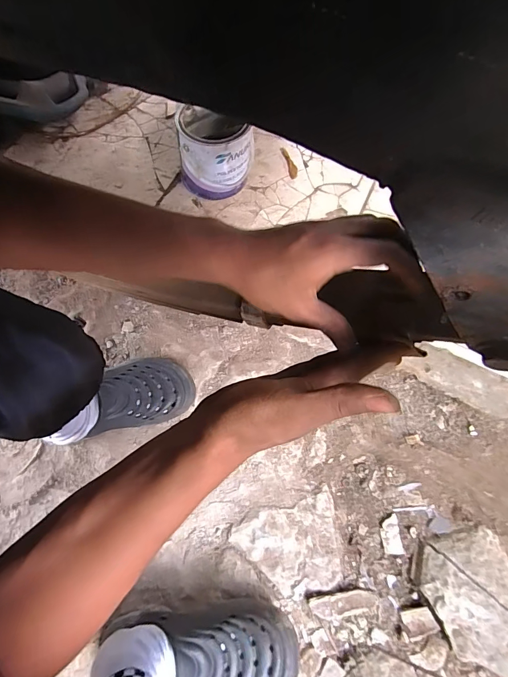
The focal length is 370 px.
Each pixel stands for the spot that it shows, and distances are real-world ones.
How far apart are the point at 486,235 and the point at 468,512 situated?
60.2 centimetres

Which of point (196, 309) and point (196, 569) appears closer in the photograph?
point (196, 309)

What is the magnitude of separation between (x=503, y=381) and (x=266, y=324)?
0.525 meters

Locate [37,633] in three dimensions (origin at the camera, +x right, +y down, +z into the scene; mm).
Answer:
(-158, 209, 262)

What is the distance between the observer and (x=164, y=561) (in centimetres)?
58.5

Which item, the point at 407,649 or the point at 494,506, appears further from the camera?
the point at 494,506

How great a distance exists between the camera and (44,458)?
599mm

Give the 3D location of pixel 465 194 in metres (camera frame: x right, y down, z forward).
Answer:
(0.095, -0.069, 0.183)

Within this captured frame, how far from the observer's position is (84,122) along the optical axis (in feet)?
2.793

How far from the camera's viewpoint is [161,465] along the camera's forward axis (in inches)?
10.76

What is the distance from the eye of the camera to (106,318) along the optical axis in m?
0.676

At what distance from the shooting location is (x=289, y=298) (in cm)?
29.9

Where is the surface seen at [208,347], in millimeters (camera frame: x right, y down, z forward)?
(-90, 10, 664)

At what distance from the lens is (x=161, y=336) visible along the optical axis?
681 millimetres

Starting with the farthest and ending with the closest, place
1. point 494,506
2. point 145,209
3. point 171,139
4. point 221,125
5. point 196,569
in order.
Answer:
1. point 171,139
2. point 221,125
3. point 494,506
4. point 196,569
5. point 145,209

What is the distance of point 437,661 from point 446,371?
1.366 feet

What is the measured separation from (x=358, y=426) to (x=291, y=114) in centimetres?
58.8

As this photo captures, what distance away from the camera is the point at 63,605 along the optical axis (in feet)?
0.875

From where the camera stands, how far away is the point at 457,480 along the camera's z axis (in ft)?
2.219

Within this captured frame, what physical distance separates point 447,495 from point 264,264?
57.2cm

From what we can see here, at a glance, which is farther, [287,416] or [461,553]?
[461,553]

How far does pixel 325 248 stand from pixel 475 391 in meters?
0.552

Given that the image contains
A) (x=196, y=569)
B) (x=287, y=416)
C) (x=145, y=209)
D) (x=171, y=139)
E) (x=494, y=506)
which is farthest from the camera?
(x=171, y=139)
